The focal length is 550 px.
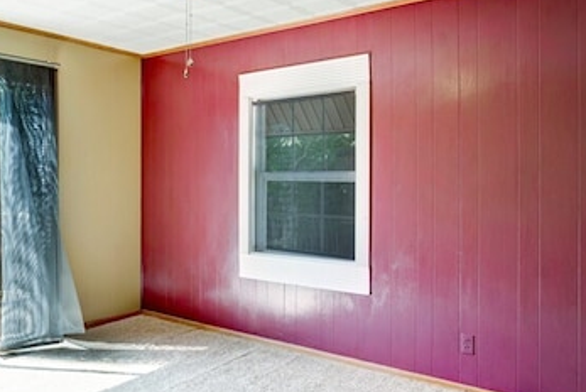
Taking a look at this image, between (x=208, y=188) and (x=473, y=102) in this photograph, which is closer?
(x=473, y=102)

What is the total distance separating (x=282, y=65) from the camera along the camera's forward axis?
4.10m

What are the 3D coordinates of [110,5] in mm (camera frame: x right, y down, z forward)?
(-1193, -1240, 3398)

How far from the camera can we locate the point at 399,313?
3.69 metres

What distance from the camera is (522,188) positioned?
3.27 meters

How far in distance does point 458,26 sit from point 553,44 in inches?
21.0

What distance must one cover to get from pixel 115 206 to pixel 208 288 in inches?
43.7

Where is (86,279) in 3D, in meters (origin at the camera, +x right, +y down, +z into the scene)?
(-1.75, 0.71, 4.44)

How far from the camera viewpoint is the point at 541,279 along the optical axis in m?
3.24

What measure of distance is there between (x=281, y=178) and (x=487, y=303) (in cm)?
170

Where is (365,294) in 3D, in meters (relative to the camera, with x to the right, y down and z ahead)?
(0.47, 0.66, 3.81)

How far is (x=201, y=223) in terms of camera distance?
15.0 ft

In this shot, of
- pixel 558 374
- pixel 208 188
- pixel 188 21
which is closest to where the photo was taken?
pixel 558 374

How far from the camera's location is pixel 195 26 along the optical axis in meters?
3.97

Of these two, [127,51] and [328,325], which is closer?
[328,325]

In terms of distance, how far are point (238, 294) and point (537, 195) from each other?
227 centimetres

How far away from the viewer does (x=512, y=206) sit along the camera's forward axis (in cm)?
330

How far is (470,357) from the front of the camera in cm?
345

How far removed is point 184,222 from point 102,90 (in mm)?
1349

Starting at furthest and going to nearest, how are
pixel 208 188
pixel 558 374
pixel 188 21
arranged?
pixel 208 188 > pixel 188 21 > pixel 558 374

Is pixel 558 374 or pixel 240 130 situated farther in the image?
pixel 240 130

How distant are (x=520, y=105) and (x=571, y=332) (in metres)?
1.25

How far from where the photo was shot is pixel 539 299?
3.24 meters
